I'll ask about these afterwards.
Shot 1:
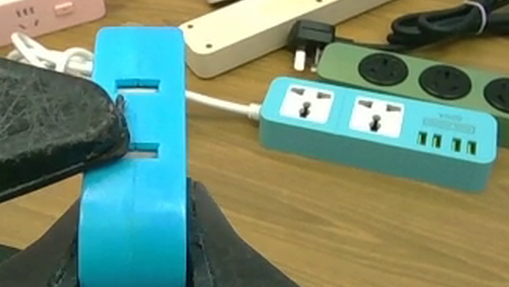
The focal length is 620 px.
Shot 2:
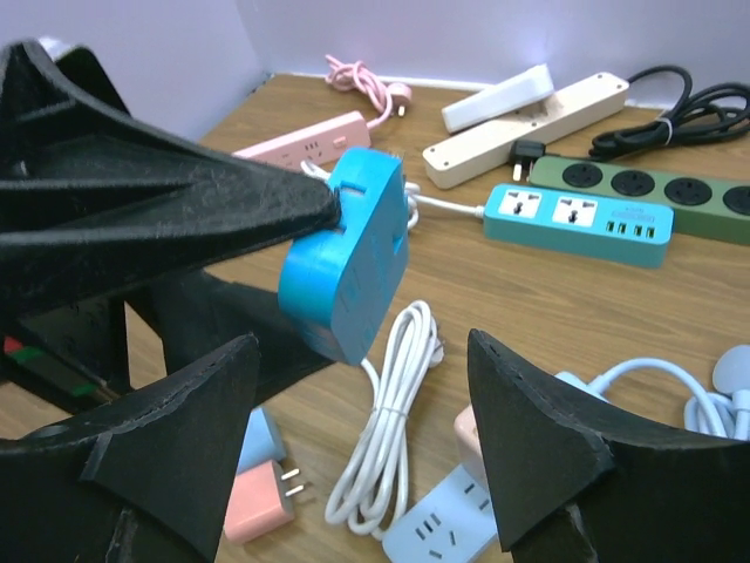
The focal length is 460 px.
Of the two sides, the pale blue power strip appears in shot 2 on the right.
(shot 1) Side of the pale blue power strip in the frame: right.
